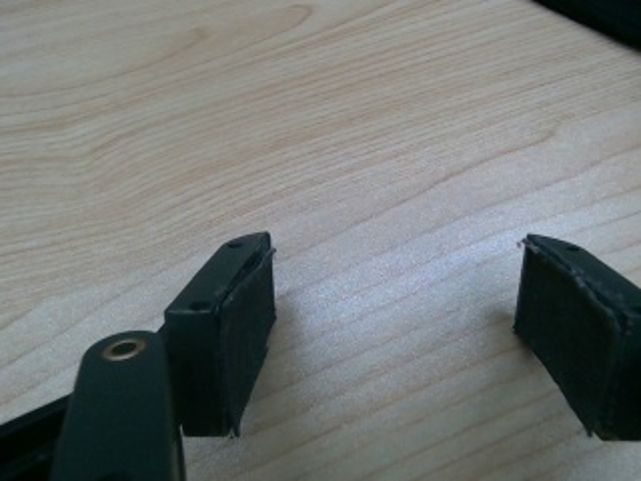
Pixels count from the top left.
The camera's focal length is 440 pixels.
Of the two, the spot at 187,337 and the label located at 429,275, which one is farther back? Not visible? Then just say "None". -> None
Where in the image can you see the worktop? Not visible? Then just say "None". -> 231,121
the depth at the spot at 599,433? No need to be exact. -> I'd say 6cm.
